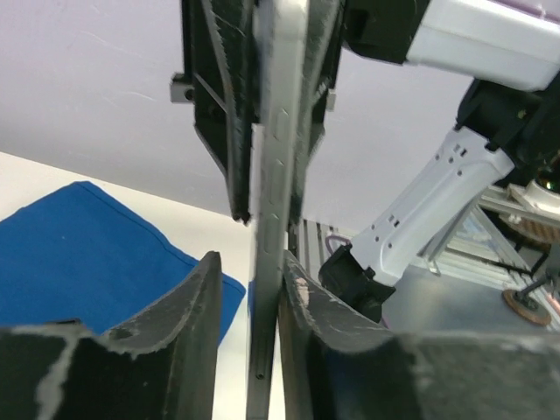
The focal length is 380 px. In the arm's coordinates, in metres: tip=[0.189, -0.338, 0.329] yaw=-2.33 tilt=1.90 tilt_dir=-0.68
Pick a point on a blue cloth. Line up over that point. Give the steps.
Blue cloth: pixel (73, 260)
Spot straight below the gripper: (248, 258)
Gap right in the picture ≈ -0.173 m
Gap up in the picture ≈ 0.272 m
Picture right, in the arm's axes = (cos(yaw), sin(yaw)) = (cos(-2.33), sin(-2.33)) = (-0.688, -0.725)
Picture up, in the arm's axes = (-sin(yaw), cos(yaw)) = (0.725, -0.688)
Move = gap right * picture right + gap up * picture up = -0.173 * (-0.688, -0.725) + 0.272 * (0.725, -0.688) = (0.316, -0.062) m
Target = tip + move = (0.189, -0.338) + (0.316, -0.062) = (0.505, -0.400) m
Length of the move = sqrt(0.316^2 + (-0.062)^2) = 0.322 m
Lined up before moving (within 0.02 m)? 0.322 >= 0.02, so no
